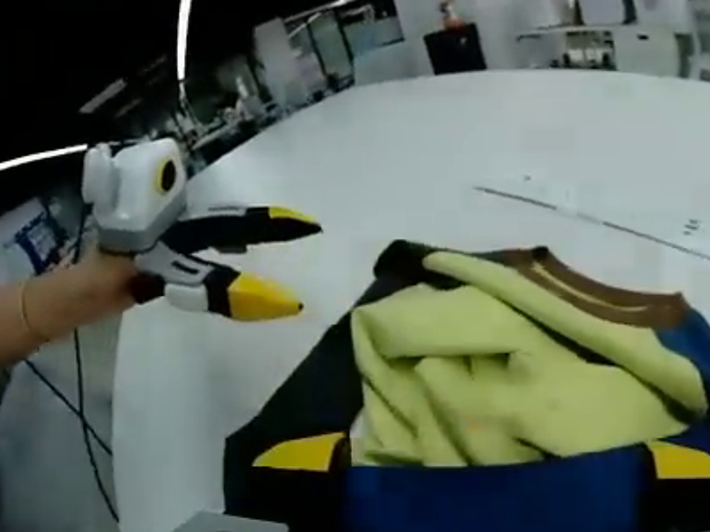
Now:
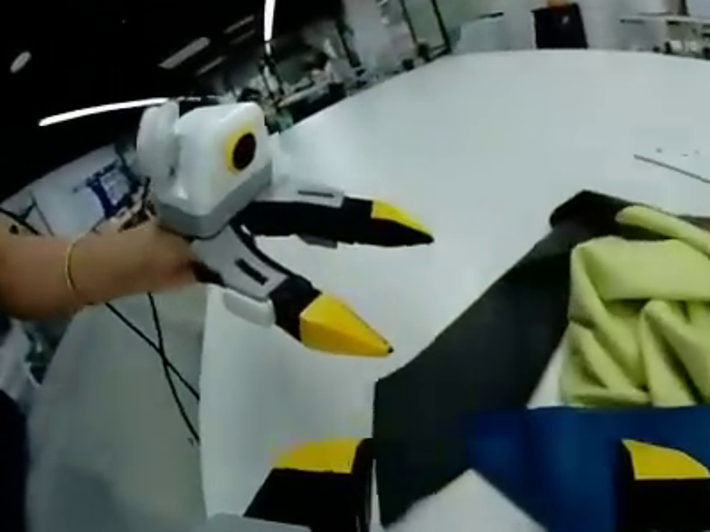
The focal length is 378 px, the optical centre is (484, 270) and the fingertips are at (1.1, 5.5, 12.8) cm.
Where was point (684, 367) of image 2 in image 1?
[452, 427]
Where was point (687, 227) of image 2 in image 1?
[488, 269]
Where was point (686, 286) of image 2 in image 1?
[461, 340]
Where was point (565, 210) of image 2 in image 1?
[384, 259]
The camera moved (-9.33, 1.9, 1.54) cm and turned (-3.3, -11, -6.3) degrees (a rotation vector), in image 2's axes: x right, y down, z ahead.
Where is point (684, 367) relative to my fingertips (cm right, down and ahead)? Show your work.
Same point in image 1: (452, 427)
Lens distortion: too large to triangulate
Depth ≈ 17.6 cm
Right of the camera ≈ 10.6 cm
Down from the camera ≈ 5.2 cm
From the fingertips = (right, down, depth) - fingertips = (10.6, 5.2, 17.6) - (1.1, 5.5, 12.8) = (9.5, -0.3, 4.8) cm
Would closing now pinch that exact spot? no
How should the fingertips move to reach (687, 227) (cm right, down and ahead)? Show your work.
Same point in image 1: (488, 269)
Lens distortion: too large to triangulate
Depth ≈ 23.9 cm
Right of the camera ≈ 14.4 cm
Down from the camera ≈ -3.1 cm
From the fingertips = (right, down, depth) - fingertips = (14.4, -3.1, 23.9) - (1.1, 5.5, 12.8) = (13.3, -8.6, 11.1) cm
Would closing now pinch that exact spot? no
